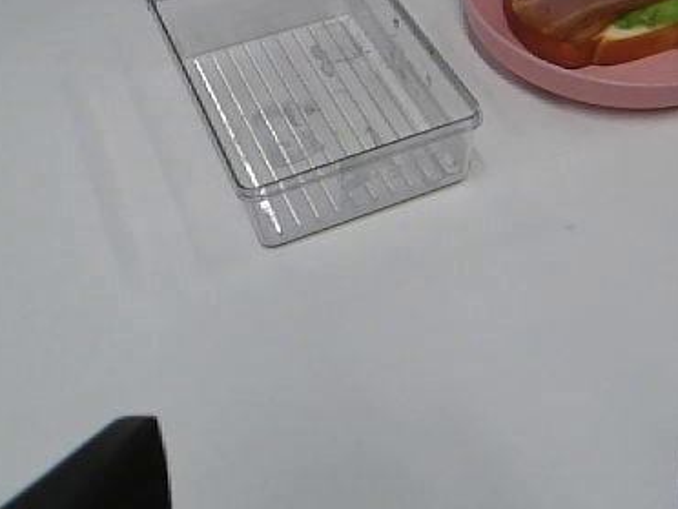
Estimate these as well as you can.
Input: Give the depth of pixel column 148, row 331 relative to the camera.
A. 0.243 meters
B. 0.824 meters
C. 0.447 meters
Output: C. 0.447 meters
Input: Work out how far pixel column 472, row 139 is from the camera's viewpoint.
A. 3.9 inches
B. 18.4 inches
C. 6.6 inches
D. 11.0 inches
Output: B. 18.4 inches
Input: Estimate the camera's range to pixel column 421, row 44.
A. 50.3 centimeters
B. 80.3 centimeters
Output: A. 50.3 centimeters
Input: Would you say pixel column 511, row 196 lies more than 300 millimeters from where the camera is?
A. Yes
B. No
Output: A. Yes
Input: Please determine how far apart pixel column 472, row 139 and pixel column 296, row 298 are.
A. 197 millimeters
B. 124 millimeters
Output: B. 124 millimeters
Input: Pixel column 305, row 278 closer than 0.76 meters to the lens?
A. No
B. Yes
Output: B. Yes
